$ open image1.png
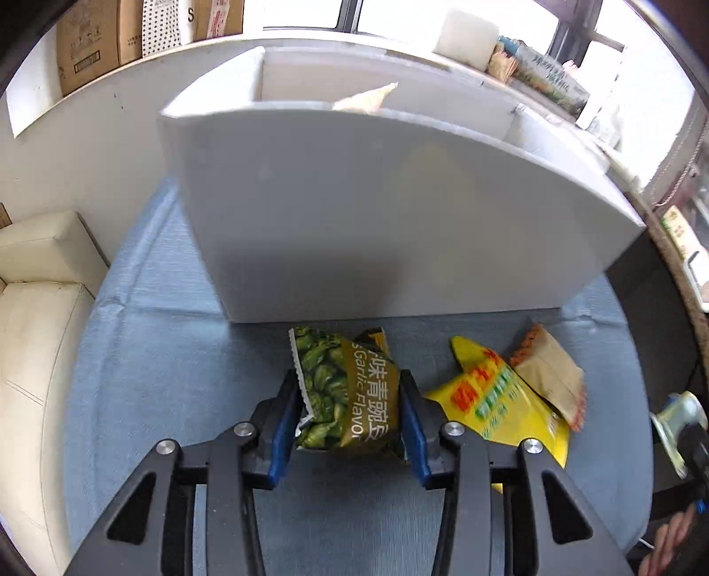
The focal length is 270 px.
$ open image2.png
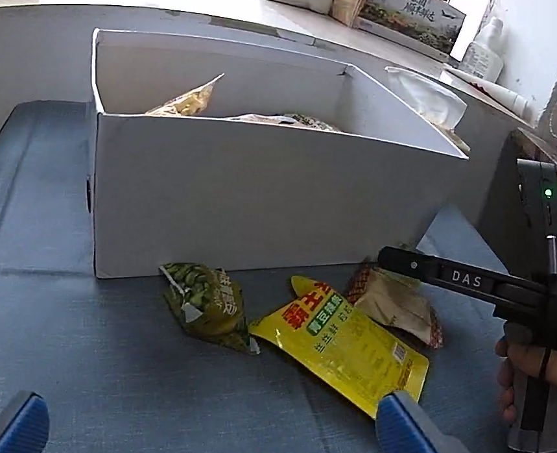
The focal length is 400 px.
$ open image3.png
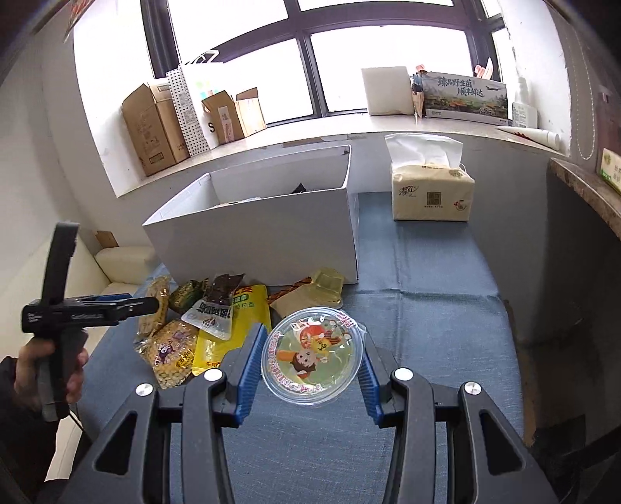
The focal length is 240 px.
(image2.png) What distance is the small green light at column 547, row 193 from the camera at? ~8.5 in
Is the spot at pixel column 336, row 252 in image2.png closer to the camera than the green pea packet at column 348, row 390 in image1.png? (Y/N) N
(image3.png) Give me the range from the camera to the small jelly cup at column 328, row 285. ~9.9 in
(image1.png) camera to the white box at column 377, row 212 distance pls ~3.6 in
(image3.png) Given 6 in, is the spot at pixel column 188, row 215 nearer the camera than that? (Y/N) N
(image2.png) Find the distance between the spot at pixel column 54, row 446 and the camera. ~6.0 in
